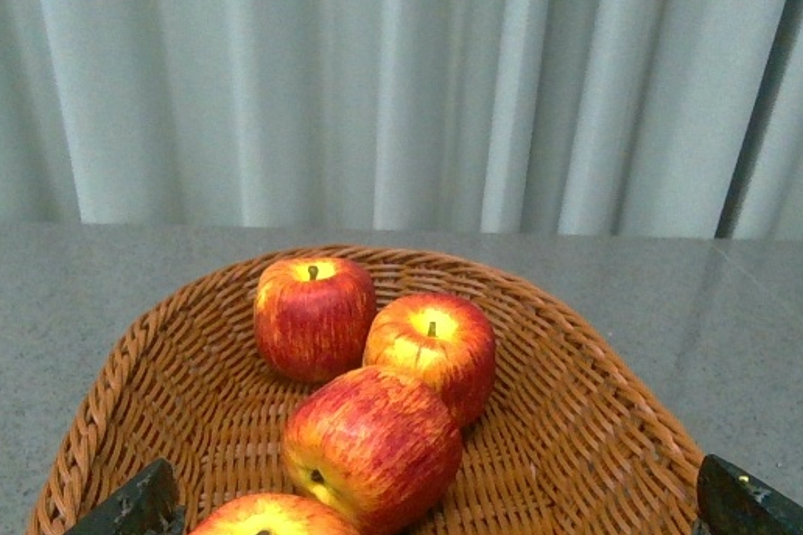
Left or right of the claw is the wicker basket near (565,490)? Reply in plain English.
To line up with the wicker basket near (565,490), the gripper must shift right.
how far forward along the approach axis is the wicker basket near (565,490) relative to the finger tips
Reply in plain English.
The forward distance from the fingertips along the gripper's axis to the wicker basket near (565,490) is 13.0 cm.
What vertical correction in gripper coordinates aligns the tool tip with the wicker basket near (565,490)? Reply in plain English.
The up/down move of the end effector in its own frame that lines it up with the wicker basket near (565,490) is 13.2 cm down.
